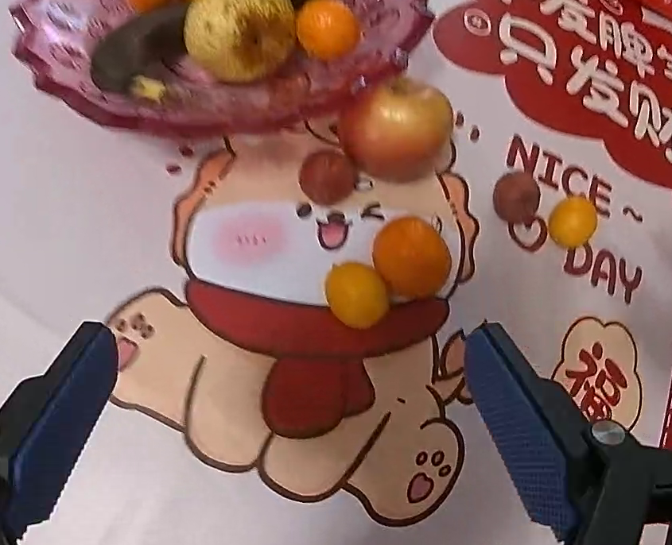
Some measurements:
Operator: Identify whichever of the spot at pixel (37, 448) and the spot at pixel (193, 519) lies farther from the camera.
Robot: the spot at pixel (193, 519)
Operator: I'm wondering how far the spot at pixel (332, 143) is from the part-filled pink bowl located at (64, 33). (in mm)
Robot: 192 mm
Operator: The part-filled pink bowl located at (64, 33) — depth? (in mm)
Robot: 251 mm
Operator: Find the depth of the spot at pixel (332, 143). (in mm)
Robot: 302 mm
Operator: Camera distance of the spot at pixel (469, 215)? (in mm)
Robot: 300 mm
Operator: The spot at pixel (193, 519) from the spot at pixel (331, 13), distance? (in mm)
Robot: 293 mm
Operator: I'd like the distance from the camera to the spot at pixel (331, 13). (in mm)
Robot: 261 mm
